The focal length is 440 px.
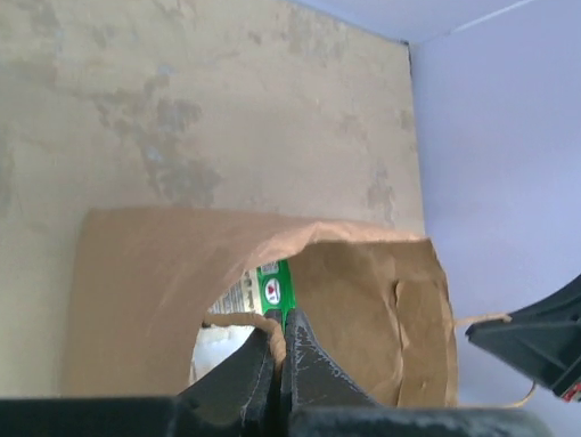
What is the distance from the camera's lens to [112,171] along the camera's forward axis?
0.477m

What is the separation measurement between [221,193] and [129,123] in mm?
135

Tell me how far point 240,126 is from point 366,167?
270 mm

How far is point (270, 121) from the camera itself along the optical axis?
2.082 feet

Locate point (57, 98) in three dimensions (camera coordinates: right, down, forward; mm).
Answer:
(-228, -117, 447)

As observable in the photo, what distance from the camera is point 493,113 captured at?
83.1 cm

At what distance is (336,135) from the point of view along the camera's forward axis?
729mm

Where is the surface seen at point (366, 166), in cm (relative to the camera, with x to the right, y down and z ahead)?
(13.3, -9.1, 77.9)

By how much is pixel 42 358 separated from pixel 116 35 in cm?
34.0

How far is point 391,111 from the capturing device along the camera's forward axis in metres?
0.843

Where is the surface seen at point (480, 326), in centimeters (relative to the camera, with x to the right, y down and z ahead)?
(15.8, 9.0, 35.8)

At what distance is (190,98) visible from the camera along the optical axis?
550mm

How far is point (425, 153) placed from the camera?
3.073 feet

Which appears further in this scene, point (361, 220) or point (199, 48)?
point (361, 220)

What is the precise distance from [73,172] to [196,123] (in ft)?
0.523

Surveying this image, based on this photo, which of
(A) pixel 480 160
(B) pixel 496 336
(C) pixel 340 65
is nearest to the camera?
(B) pixel 496 336

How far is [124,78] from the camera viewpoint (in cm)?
49.6

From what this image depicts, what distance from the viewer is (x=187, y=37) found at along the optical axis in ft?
1.818

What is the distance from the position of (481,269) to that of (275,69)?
55.0 centimetres

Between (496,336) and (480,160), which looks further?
(480,160)

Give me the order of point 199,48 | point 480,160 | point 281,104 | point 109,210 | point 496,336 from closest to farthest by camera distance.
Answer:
1. point 496,336
2. point 109,210
3. point 199,48
4. point 281,104
5. point 480,160

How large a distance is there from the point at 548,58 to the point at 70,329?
0.835m

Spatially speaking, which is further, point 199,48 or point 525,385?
point 525,385
